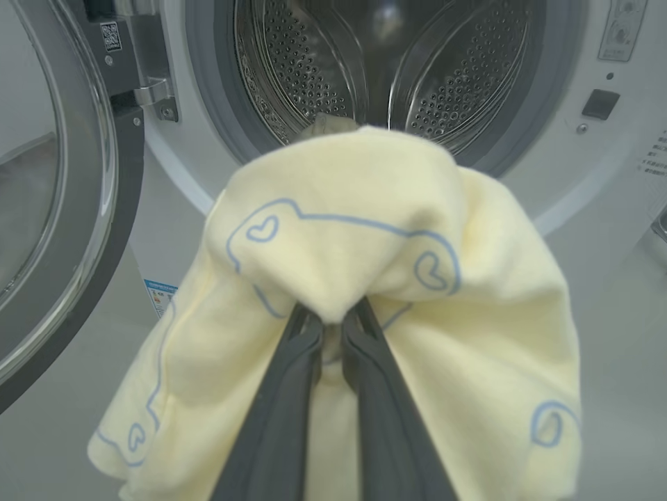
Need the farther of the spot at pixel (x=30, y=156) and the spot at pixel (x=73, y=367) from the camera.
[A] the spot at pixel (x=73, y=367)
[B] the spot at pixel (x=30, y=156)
[A] the spot at pixel (x=73, y=367)
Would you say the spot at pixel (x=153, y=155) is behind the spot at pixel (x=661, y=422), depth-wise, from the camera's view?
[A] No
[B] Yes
[A] No
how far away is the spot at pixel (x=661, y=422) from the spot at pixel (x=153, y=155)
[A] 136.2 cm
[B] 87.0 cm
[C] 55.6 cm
[B] 87.0 cm
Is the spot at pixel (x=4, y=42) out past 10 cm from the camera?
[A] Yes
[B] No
[A] Yes
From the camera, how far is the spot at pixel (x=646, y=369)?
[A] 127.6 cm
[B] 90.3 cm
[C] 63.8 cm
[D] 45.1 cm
[C] 63.8 cm
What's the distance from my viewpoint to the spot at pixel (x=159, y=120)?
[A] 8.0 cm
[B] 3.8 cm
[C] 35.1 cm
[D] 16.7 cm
[C] 35.1 cm
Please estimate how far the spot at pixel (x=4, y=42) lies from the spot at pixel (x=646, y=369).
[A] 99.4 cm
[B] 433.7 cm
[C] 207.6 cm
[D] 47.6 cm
[A] 99.4 cm
